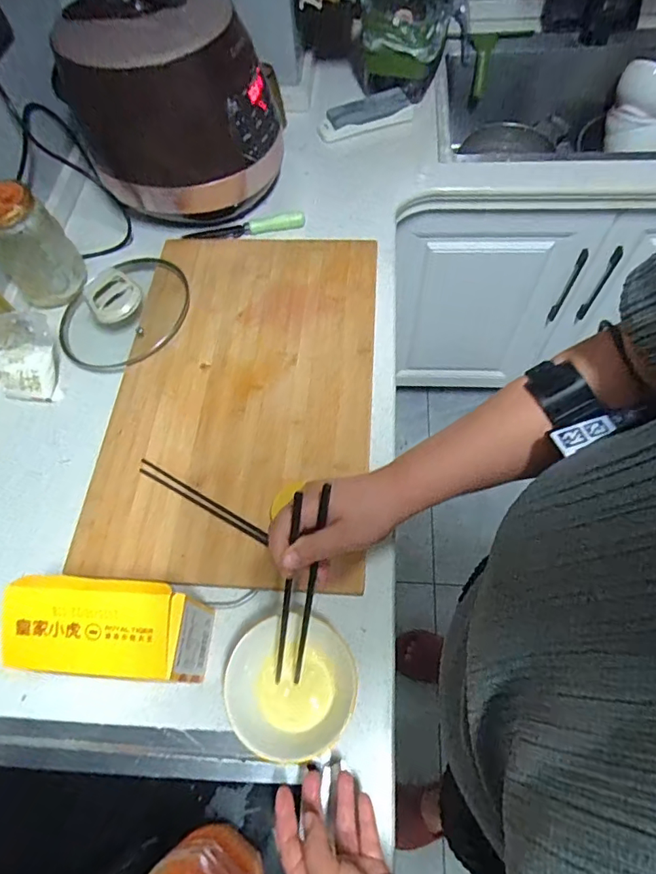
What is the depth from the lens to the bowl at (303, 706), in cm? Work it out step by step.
Edges: (291, 611), (290, 765)
Physical size across the line of sight ~ 15.1 cm
Size in the image = sqrt((291 - 290)**2 + (765 - 611)**2) = 154 px
Focal length ~ 490 px
Distance from the camera = focal length * physical size / size in the image = 490 * 15.1 / 154 = 48.0 cm
